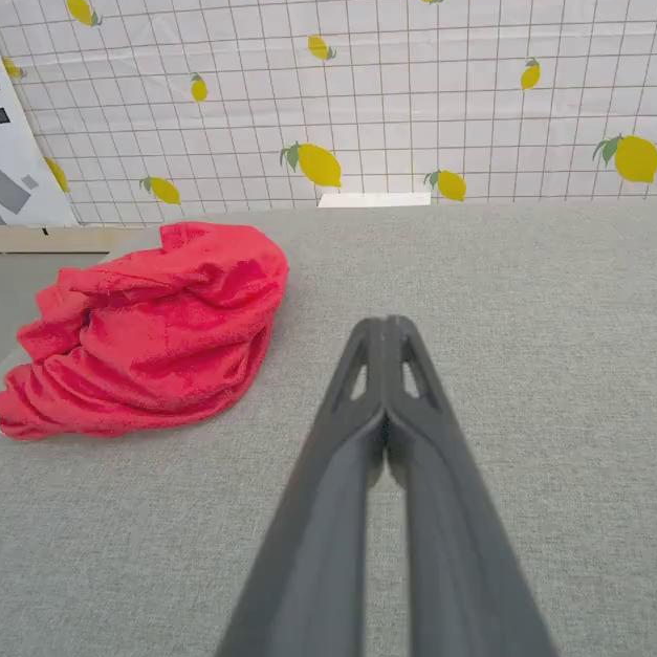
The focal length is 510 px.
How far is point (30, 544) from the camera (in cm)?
25.6
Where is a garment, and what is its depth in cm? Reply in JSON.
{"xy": [145, 331], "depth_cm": 28.9}
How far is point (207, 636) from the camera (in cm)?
21.3
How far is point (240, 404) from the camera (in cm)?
30.9
